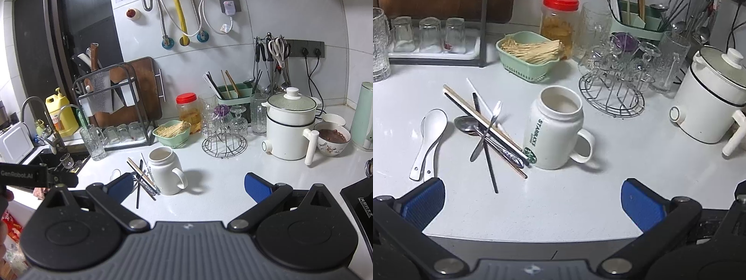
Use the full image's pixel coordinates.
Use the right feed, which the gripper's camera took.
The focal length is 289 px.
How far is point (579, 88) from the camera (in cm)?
66.9
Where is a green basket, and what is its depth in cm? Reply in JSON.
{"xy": [529, 55], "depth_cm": 64.7}
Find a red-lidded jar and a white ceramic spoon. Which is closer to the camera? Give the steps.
Red-lidded jar: pixel (559, 18), depth: about 68.4 cm
White ceramic spoon: pixel (429, 139), depth: about 48.5 cm
Compare the depths: 48.5 < 68.4
Closer: white ceramic spoon
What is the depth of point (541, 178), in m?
0.47
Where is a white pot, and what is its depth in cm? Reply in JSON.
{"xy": [716, 101], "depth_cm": 52.5}
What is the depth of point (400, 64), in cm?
64.6
